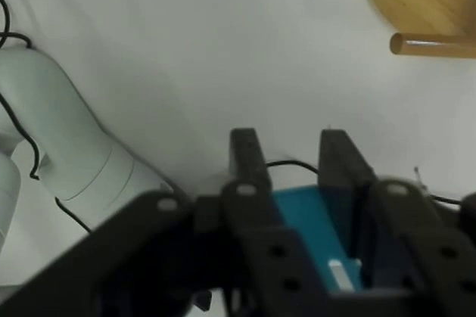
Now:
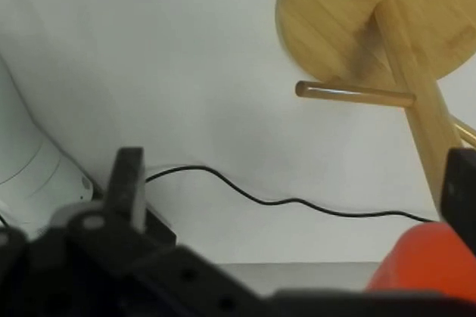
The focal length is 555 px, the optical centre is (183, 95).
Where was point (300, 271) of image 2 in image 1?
hidden
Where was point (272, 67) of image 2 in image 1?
[360, 33]
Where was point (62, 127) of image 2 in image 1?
[133, 131]
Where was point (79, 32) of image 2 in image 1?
[133, 27]
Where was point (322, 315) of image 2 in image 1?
on the gripper
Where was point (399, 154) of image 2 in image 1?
out of view
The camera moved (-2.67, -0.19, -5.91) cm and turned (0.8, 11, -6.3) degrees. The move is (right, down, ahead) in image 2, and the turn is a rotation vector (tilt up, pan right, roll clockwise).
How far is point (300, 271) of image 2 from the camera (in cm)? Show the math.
Match in image 1: hidden, so can't triangulate
Depth ≈ 65.8 cm
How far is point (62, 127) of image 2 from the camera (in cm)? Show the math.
Match in image 1: (133, 131)
Lens distortion: small
With the camera's turn undone = (133, 131) rotated by (-0.8, -11, 6.3) degrees = (18, 128)
Disparity in x = 18 − 62 = -44 px
Pixels from centre = 18 − 183 = -165 px
Depth = (focal length × move right − pixels from centre × move ahead) ÷ disparity = (555 × (-2.67) − (-165) × (-5.91)) ÷ (-44) = (-1481.85 − 975.15) ÷ (-44) = -2457 ÷ (-44) = 55.8 cm
